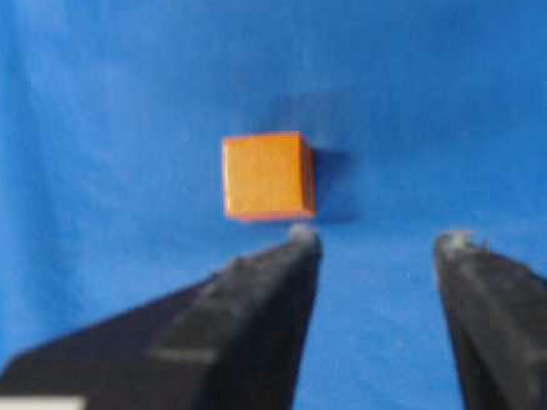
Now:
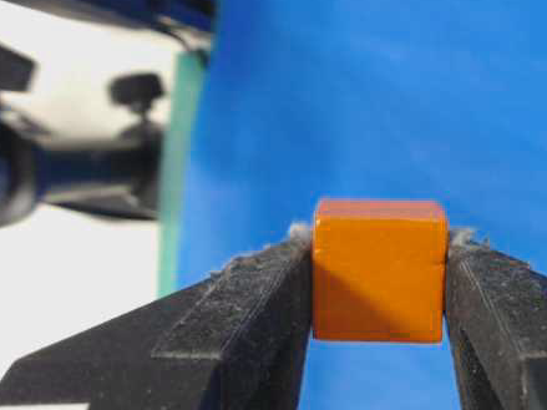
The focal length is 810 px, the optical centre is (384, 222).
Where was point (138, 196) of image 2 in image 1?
out of view
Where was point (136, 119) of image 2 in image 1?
out of view
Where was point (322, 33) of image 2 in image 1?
out of view
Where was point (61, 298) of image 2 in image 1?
out of view
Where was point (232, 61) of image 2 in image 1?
out of view
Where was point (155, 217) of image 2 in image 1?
out of view
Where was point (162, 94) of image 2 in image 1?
out of view
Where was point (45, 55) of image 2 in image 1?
out of view
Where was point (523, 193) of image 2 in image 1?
out of view
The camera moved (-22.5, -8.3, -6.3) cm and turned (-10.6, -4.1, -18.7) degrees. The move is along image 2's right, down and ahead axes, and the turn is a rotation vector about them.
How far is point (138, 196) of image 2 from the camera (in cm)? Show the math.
Match in image 1: out of view, so can't triangulate
Depth ≈ 36.9 cm
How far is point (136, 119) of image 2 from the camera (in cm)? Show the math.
Match in image 1: out of view, so can't triangulate
Depth ≈ 38.9 cm
